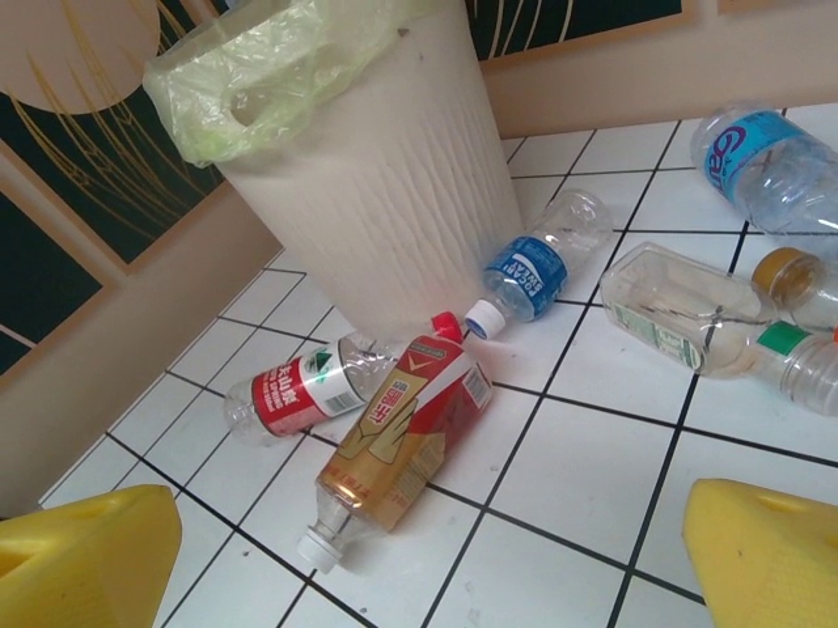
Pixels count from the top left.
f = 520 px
Which edge should a side-to-side scan start from, right or left, if the orange-filled bottle located at (393, 438) is meant to come after the blue-label bottle located at (530, 272)?

right

Suppose the picture is mirrored left-to-right. Is the blue-label bottle located at (530, 272) then to the left or right of the red-label bottle located at (295, 393)?

left

